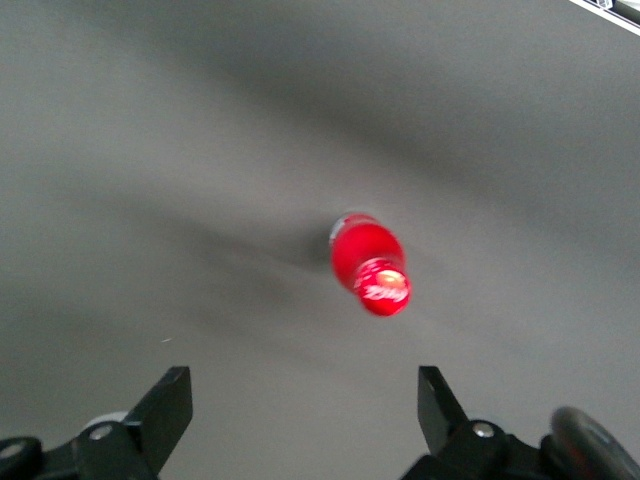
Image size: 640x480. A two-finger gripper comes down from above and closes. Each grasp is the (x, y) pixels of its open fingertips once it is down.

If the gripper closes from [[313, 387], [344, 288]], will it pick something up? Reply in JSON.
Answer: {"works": false, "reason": "finger_hits_object"}

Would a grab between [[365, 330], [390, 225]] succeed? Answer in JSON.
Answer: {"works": true}

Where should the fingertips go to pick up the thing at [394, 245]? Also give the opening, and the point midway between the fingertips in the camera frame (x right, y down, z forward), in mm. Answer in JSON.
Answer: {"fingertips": [[336, 311], [408, 237]], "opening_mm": 60, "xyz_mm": [28, 20, 224]}

